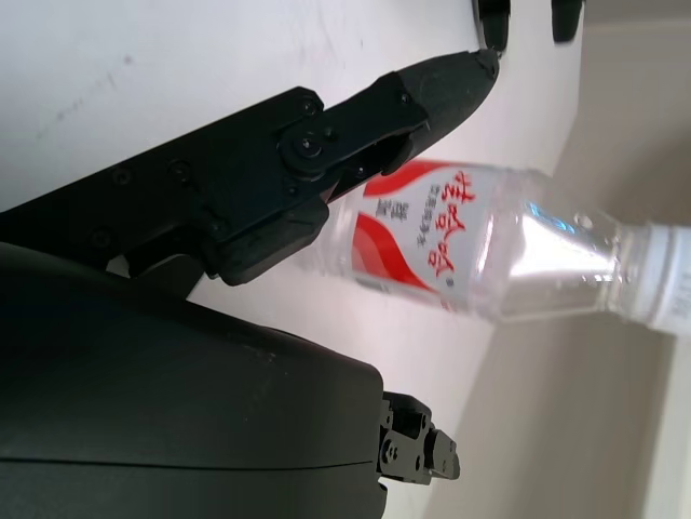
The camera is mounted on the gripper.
> Need depth of the point at 354,29 from the camera. Answer in inches.
approximately 9.3 in
> How far back from the lens is the point at 69,97? Answer in inches.
approximately 5.1 in
> Which is farther away in this picture, the point at 167,133 or the point at 57,122?
the point at 167,133
